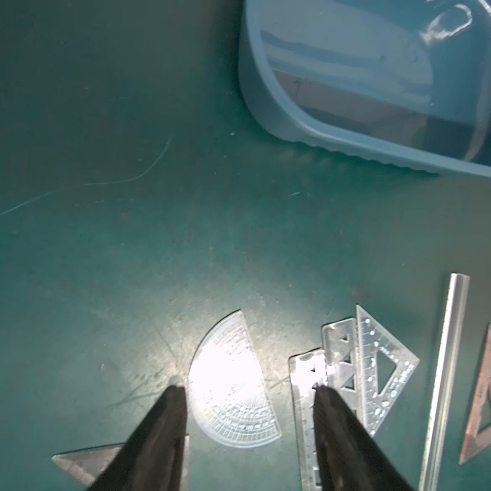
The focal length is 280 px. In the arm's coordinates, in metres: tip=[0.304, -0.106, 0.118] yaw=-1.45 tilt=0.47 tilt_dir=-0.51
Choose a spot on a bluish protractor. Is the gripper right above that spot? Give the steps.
Bluish protractor: pixel (227, 349)
Spot straight below the gripper: (207, 306)
Error right in the image ≈ 0.014 m
Error up in the image ≈ -0.031 m
Image right, in the arm's axes = (cos(yaw), sin(yaw)) = (cos(-1.45), sin(-1.45)) = (0.121, -0.993)
Image up, in the arm's axes = (-sin(yaw), cos(yaw)) = (0.993, 0.121)
Move = error right · image right + error up · image up = 0.014 · (0.121, -0.993) + (-0.031) · (0.993, 0.121) = (-0.029, -0.018) m
New position = tip + move = (0.304, -0.106) + (-0.029, -0.018) = (0.275, -0.124) m
Distance to move = √((-0.029)² + (-0.018)²) = 0.034 m
Lined up (within 0.02 m)? 0.034 ≥ 0.02, so no
